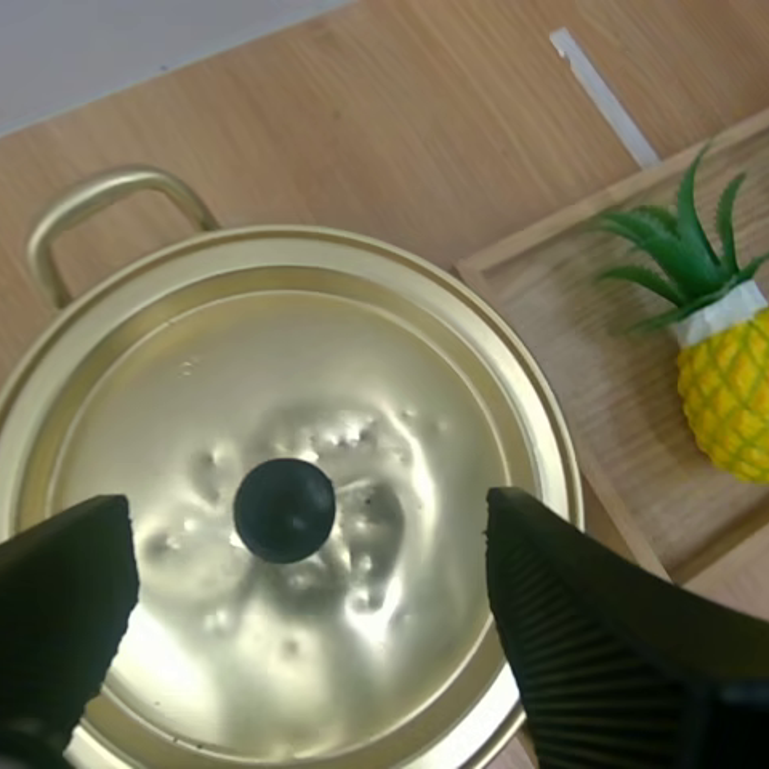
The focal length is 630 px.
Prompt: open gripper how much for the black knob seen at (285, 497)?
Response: 0.024 meters

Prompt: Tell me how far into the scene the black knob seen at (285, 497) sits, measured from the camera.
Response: 0.150 meters

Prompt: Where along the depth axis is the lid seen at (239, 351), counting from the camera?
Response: 0.188 meters

